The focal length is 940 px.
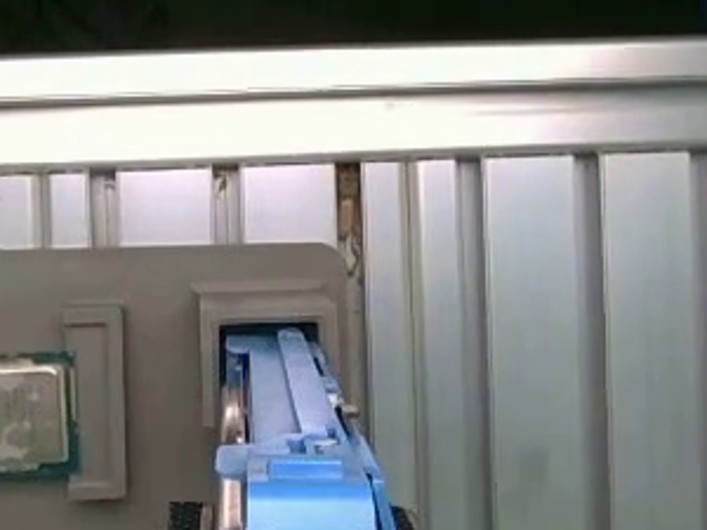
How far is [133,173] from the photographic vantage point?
295 mm

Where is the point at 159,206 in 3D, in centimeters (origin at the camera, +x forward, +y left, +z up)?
(29.7, 6.3, 1.9)

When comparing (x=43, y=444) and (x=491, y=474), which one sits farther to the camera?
(x=491, y=474)

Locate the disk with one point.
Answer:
(295, 422)

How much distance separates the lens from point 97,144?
293mm

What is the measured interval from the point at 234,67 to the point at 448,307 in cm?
10.6

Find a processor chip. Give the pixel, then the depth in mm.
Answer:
(15, 413), 276 mm

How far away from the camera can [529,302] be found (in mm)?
320

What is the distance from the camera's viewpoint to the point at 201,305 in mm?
275

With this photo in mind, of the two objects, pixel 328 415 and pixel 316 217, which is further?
pixel 316 217

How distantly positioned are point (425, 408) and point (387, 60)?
115 millimetres

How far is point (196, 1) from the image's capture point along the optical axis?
109.3 cm

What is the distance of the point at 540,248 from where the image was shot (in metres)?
0.319

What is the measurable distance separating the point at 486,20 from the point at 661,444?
0.902 metres

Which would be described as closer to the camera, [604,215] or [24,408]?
[24,408]

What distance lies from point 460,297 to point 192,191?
0.095 meters

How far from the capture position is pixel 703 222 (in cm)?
32.7

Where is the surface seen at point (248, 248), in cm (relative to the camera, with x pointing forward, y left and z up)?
(29.7, 3.4, 0.5)

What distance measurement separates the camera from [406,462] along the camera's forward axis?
317 mm
